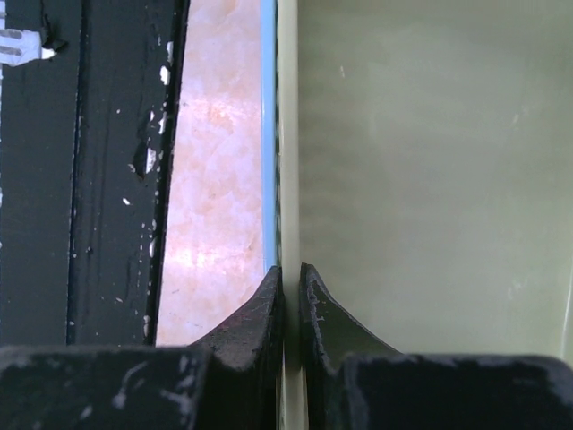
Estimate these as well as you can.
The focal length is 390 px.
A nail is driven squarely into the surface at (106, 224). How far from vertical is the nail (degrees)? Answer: About 0°.
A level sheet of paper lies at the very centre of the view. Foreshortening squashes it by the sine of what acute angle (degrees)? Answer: About 79°.
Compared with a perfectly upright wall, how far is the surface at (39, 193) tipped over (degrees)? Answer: About 89°.
